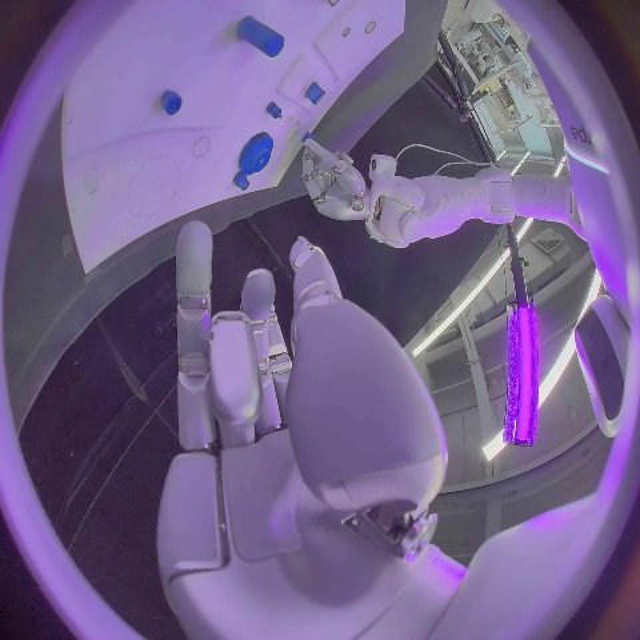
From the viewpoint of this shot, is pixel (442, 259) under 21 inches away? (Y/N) N
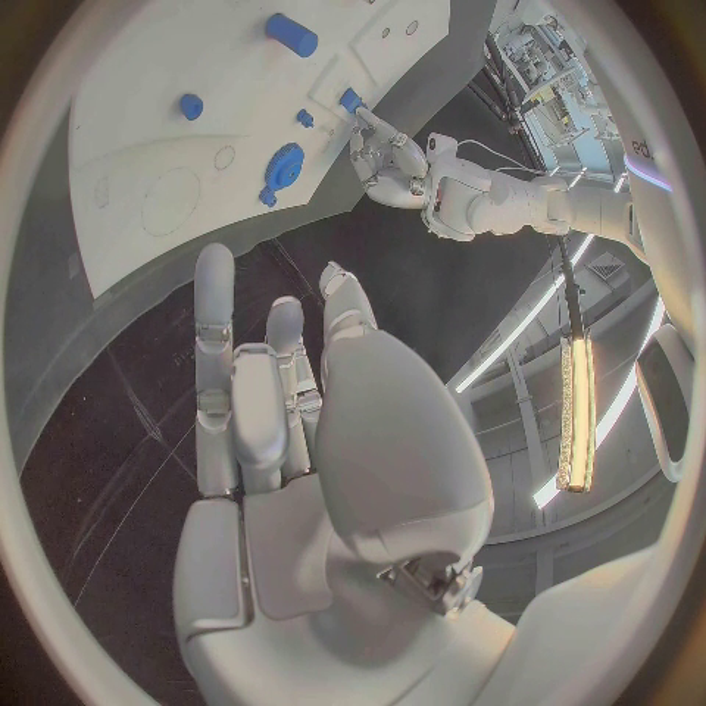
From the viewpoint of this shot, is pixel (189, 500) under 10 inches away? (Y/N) N
